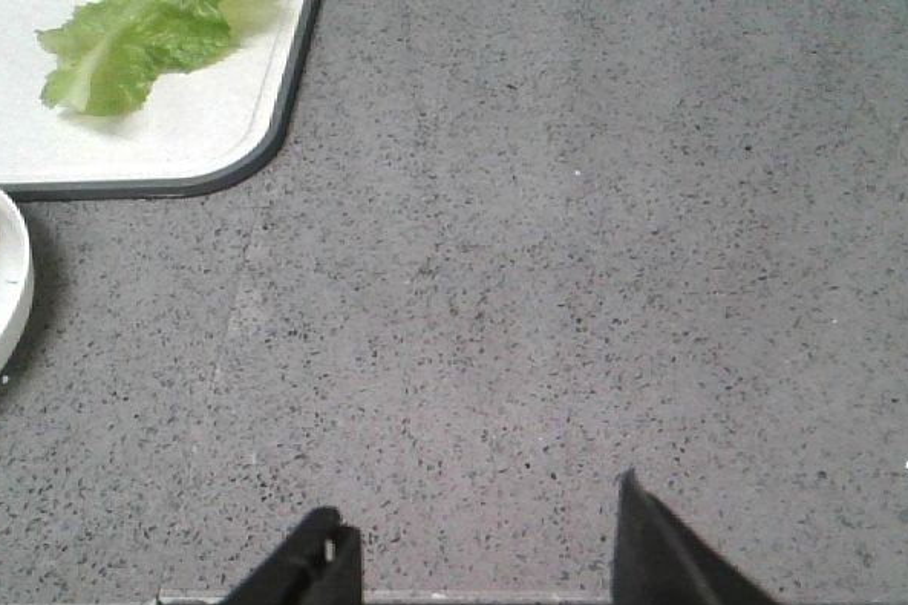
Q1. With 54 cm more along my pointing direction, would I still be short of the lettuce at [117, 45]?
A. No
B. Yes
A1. A.

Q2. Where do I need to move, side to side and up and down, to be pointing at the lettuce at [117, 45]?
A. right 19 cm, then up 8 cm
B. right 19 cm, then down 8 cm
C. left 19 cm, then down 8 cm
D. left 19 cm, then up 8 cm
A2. D.

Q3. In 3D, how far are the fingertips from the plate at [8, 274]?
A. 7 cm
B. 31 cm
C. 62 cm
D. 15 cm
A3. B.

